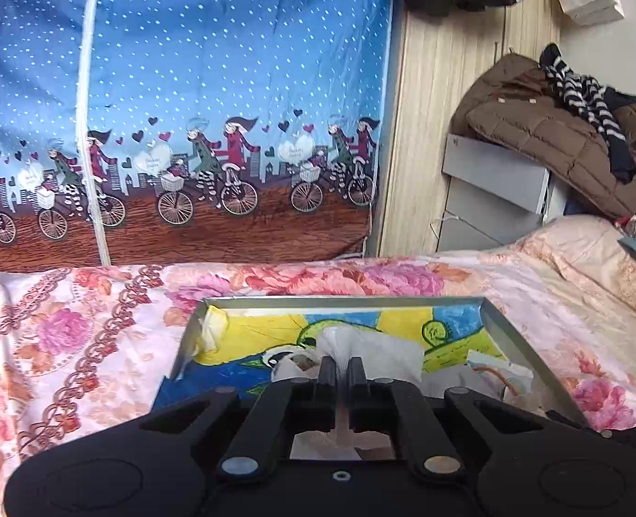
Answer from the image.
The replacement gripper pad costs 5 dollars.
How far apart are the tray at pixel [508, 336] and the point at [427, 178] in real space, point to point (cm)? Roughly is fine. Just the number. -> 80
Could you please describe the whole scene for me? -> A black two-jawed gripper reaches over a shallow tray with a colorful painted bottom and some crumpled white material in it, set on a floral bedspread. Behind it hangs a blue curtain printed with cartoon cyclists and hearts. On the right, a brown quilted coat and a striped knitted item are piled near a wooden cabinet.
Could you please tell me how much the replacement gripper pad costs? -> The replacement gripper pad costs 5 dollars.
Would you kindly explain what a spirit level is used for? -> A spirit level is used to check whether a surface is perfectly horizontal or vertical.
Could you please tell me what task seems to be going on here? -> The gripper seems to be picking up or handling crumpled white material in the tray.
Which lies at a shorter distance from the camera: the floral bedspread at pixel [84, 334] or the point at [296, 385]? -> point at [296, 385]
